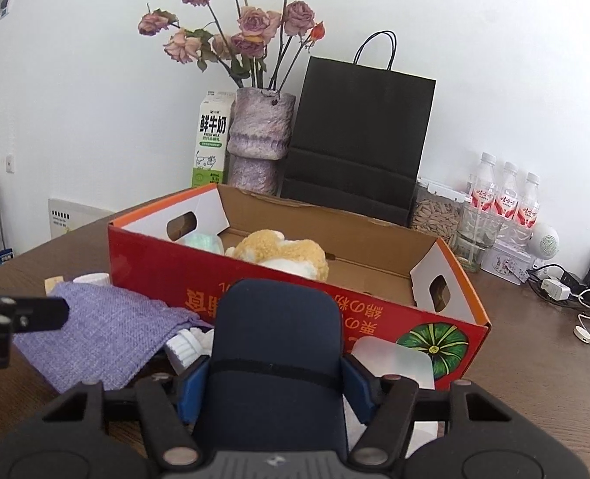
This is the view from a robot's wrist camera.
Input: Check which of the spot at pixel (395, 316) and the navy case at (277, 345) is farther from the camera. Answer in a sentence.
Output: As for the spot at pixel (395, 316) and the navy case at (277, 345), the farther away is the spot at pixel (395, 316).
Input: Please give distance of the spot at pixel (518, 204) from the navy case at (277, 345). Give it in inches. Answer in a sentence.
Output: The 3D distance between the spot at pixel (518, 204) and the navy case at (277, 345) comes to 27.6 in.
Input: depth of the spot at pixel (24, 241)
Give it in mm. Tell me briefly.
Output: The depth of the spot at pixel (24, 241) is 1159 mm.
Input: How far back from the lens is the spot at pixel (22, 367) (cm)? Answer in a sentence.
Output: The spot at pixel (22, 367) is at a depth of 16.4 cm.
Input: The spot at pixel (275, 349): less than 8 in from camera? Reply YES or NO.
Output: YES
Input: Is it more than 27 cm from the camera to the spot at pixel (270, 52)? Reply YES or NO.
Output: YES
